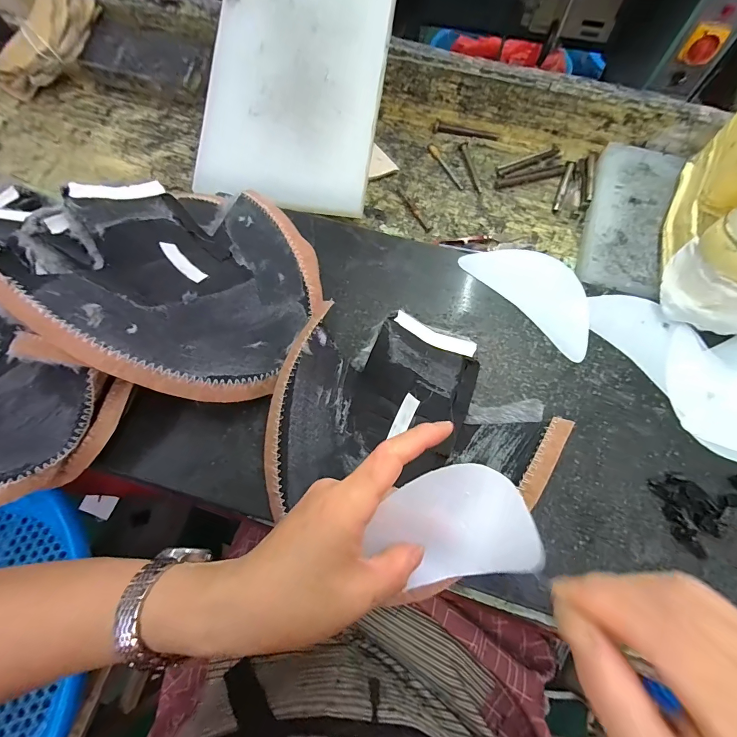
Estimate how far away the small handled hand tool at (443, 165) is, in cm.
47.2
